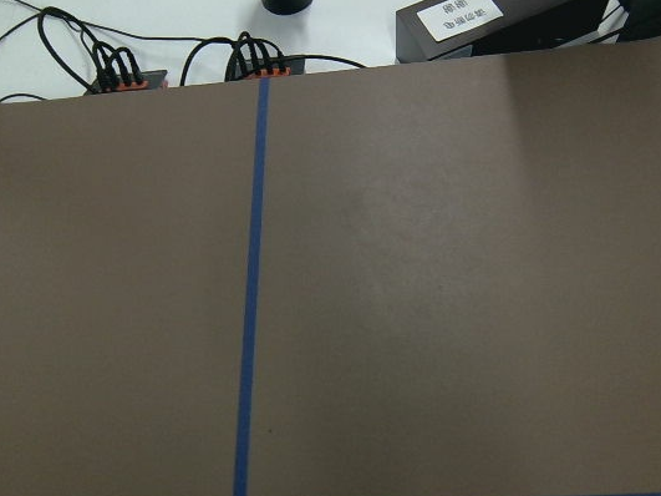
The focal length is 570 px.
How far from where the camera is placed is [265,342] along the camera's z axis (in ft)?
1.510

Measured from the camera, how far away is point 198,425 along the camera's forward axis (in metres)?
0.437

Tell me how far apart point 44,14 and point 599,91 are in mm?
719

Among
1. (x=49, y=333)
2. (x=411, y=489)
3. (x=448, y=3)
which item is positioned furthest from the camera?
(x=448, y=3)

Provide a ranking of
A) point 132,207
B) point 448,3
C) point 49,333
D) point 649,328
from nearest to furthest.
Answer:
1. point 649,328
2. point 49,333
3. point 132,207
4. point 448,3

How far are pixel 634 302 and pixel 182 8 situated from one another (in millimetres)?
661

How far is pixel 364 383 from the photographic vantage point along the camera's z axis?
1.435ft

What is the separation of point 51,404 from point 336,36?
528 millimetres

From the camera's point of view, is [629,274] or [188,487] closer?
[188,487]

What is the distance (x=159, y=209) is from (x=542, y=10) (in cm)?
45.2

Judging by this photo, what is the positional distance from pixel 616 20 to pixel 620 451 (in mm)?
518

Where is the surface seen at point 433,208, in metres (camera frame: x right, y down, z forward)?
(0.089, -0.034, 0.495)

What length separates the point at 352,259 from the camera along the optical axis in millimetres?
482

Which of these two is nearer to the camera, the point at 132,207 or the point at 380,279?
the point at 380,279

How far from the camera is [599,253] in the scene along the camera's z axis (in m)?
0.461

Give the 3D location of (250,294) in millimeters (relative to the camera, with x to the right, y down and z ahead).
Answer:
(-67, 39, 480)

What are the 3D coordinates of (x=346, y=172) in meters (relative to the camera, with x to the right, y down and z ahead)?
(0.015, -0.068, 0.520)

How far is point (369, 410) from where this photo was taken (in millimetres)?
428

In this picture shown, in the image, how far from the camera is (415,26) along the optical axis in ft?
2.076

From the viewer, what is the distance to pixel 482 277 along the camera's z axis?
0.463 meters

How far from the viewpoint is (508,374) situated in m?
0.428

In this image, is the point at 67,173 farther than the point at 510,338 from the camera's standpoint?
Yes

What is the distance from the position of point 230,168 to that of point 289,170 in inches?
2.18
